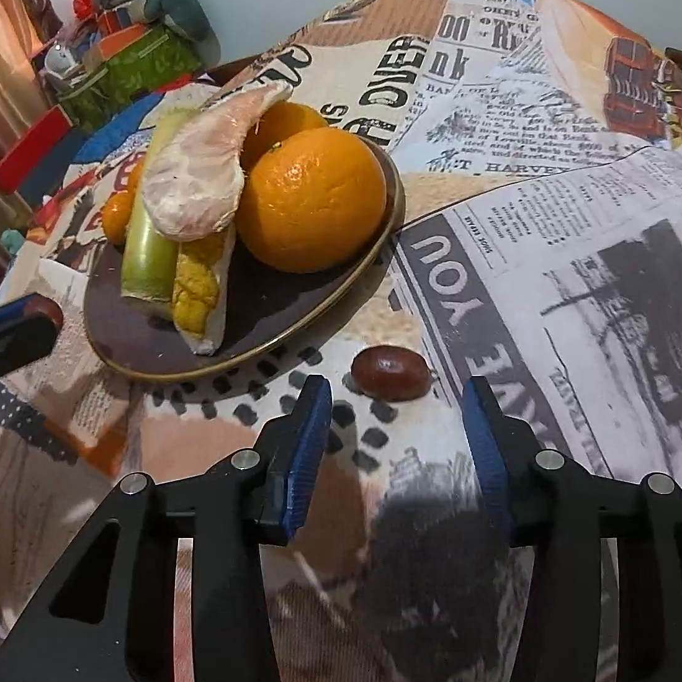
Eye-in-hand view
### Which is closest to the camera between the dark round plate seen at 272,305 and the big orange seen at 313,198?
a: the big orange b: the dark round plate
a

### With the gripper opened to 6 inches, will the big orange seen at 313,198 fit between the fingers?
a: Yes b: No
a

